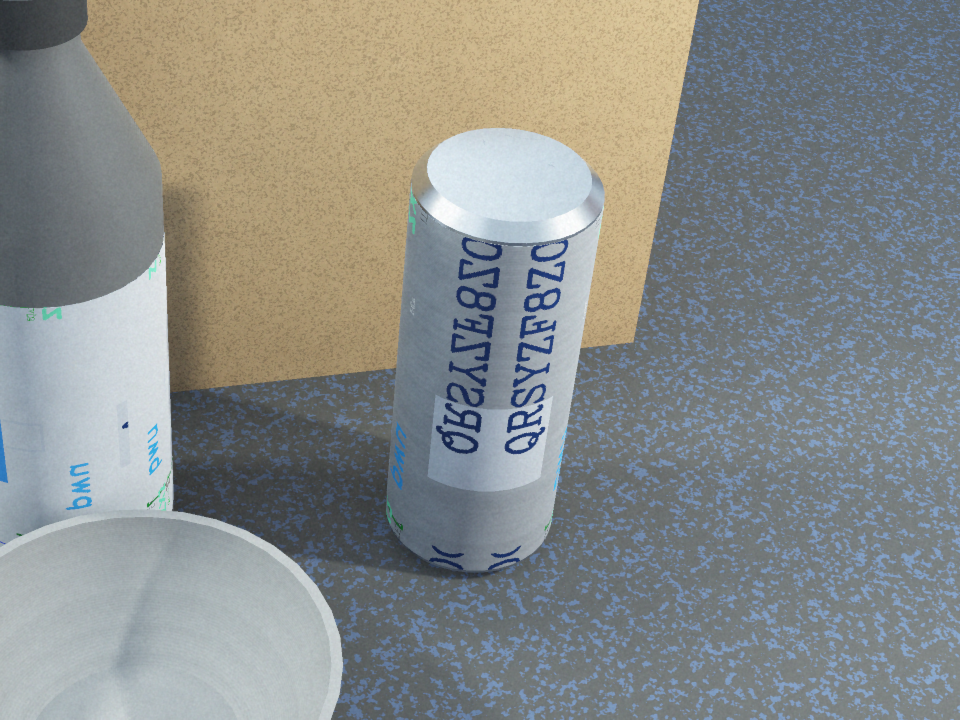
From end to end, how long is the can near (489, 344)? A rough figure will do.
14 centimetres
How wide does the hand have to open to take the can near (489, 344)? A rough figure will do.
5 centimetres
